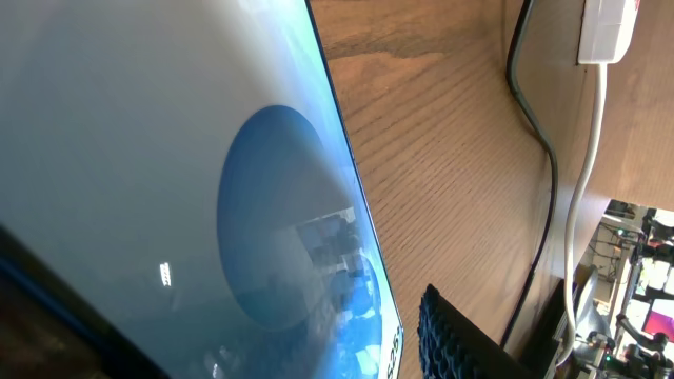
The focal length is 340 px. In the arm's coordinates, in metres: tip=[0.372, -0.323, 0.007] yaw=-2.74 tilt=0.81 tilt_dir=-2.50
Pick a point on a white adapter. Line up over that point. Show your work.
White adapter: at (609, 17)
Going straight down, the gripper lands at: (319, 300)
Error right in the image ≈ 0.273 m
Error up in the image ≈ 0.113 m
Image right, in the arm's axes = (cos(yaw), sin(yaw)) = (cos(-2.74), sin(-2.74)) = (-0.920, -0.391)
Image up, in the arm's axes = (-sin(yaw), cos(yaw)) = (0.391, -0.920)
Move = error right × image right + error up × image up = 0.273 × (-0.920, -0.391) + 0.113 × (0.391, -0.920) = (-0.207, -0.211) m
Target = tip + move = (0.372, -0.323) + (-0.207, -0.211) = (0.165, -0.534) m
Distance to move = √((-0.207)² + (-0.211)²) = 0.296 m
Lined up already (within 0.02 m)? 0.296 ≥ 0.02, so no
